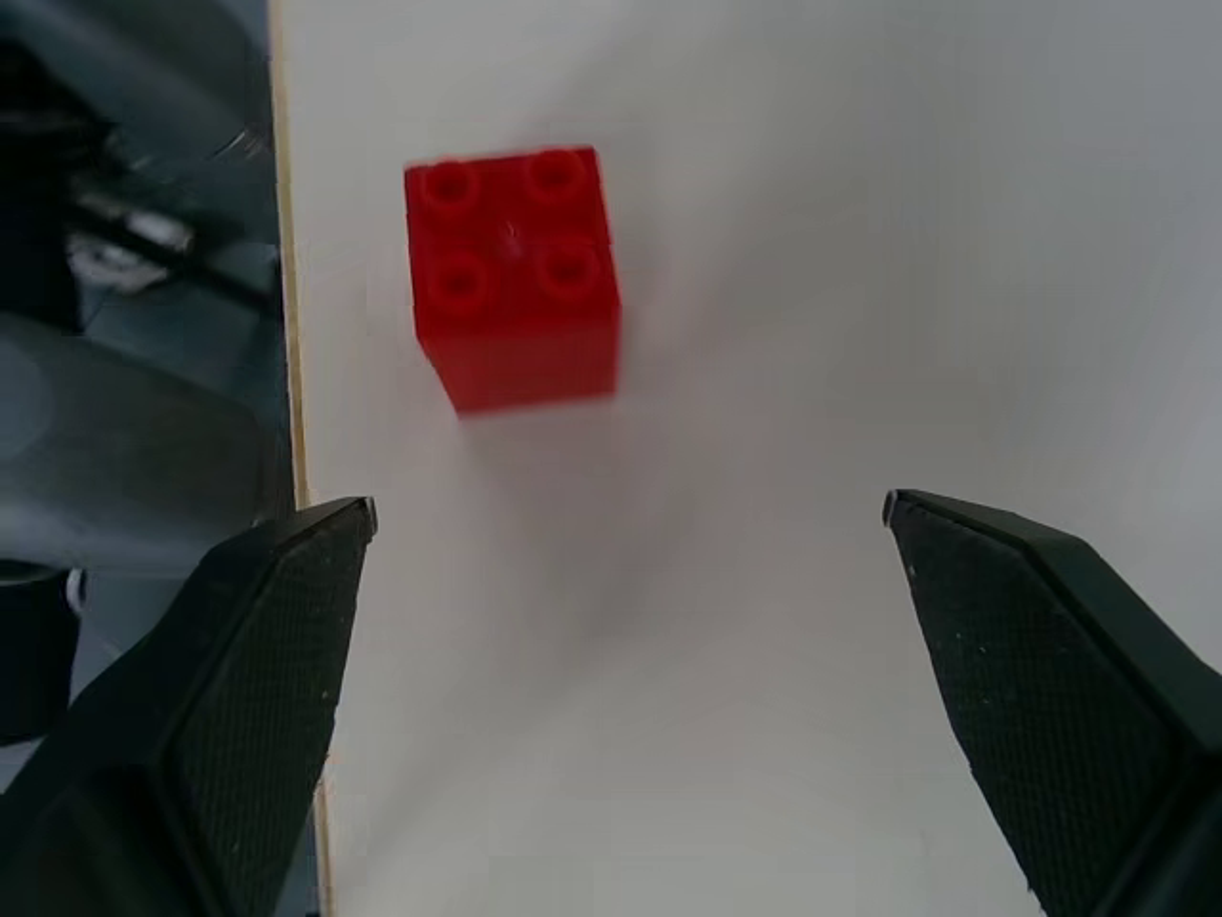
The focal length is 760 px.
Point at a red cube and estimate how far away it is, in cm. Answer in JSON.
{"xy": [512, 276], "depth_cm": 11.3}
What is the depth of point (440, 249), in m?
0.114
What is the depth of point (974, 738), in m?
0.082
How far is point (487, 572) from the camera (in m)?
0.139
